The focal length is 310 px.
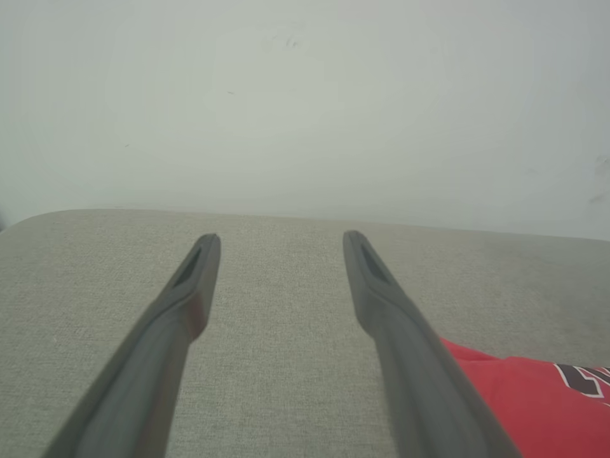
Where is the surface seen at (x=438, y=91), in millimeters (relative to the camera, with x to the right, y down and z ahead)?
(254, -261, 586)

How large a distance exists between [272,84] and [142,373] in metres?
0.58

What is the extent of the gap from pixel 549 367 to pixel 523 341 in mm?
58

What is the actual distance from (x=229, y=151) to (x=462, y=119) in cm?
47.1

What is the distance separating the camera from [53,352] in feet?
0.81

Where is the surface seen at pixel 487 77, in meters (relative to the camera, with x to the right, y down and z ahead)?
(0.345, -0.287, 0.578)

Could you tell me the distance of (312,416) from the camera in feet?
0.76

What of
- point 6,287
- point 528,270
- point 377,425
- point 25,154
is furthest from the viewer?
point 25,154

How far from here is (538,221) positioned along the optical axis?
2.432ft

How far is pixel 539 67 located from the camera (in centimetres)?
57.3

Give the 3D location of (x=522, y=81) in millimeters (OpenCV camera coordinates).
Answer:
(418, -284, 584)

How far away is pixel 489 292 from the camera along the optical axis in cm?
37.1

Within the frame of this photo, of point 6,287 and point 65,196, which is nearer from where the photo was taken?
point 6,287

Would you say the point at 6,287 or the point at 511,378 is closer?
the point at 511,378

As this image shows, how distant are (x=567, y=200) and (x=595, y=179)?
0.07 metres

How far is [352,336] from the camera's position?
0.962 ft

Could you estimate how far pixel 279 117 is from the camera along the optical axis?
594mm

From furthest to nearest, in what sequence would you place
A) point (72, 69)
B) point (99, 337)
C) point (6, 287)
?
point (72, 69), point (6, 287), point (99, 337)

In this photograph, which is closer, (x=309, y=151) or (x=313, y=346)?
(x=313, y=346)

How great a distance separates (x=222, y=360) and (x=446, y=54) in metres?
0.61

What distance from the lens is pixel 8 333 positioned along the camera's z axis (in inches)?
10.14

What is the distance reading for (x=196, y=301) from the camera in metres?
0.08

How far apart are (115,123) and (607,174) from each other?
1065 mm
